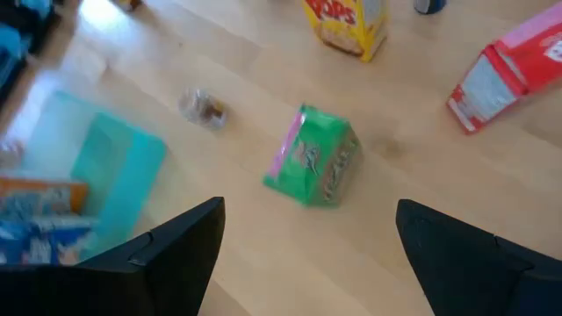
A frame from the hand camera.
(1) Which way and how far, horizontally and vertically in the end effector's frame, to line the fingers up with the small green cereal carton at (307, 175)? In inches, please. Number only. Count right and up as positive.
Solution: (0.3, -1.0)
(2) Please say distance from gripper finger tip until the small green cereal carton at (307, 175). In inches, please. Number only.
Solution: 3.9
